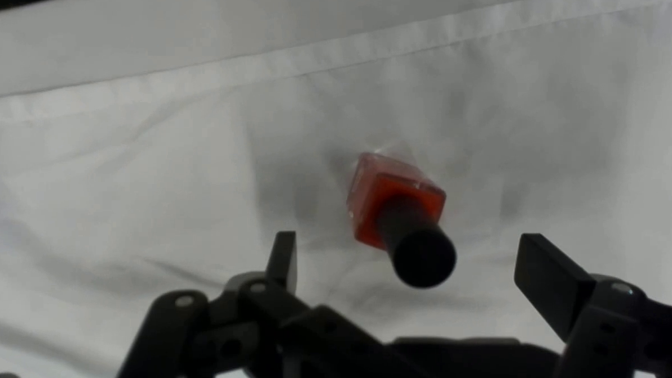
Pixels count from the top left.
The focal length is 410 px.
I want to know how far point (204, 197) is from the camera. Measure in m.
0.186 meters
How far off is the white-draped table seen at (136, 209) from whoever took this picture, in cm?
18.6 centimeters
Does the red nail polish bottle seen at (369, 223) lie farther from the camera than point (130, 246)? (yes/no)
no
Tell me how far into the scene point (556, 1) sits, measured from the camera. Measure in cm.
17.1 centimeters
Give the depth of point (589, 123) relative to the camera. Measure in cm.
18.5 centimeters
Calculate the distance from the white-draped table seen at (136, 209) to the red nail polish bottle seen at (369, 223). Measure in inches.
4.3 inches
